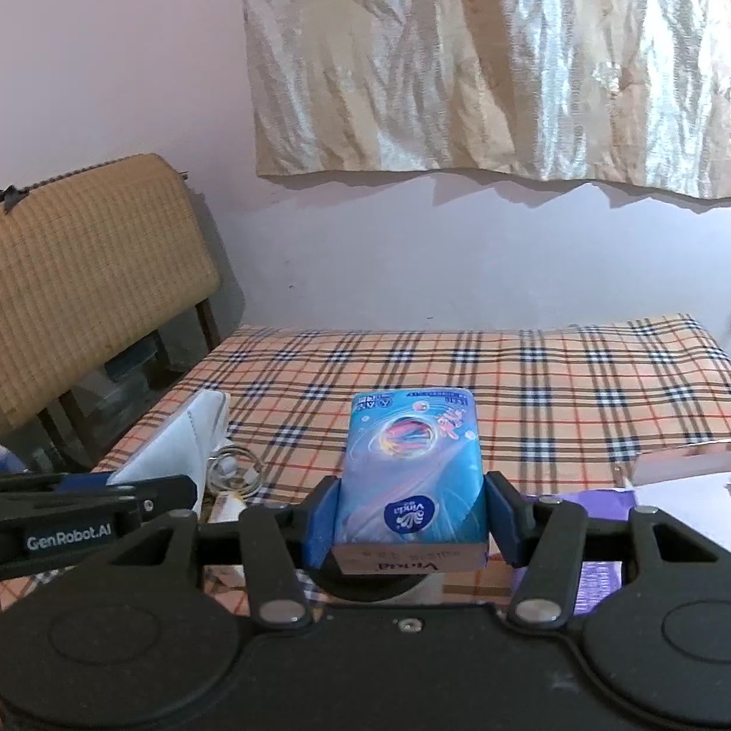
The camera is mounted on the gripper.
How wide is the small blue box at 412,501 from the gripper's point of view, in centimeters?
Looks like 4.2 centimeters.
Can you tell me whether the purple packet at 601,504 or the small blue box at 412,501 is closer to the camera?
the small blue box
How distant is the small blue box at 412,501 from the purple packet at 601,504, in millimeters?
~219 millimeters
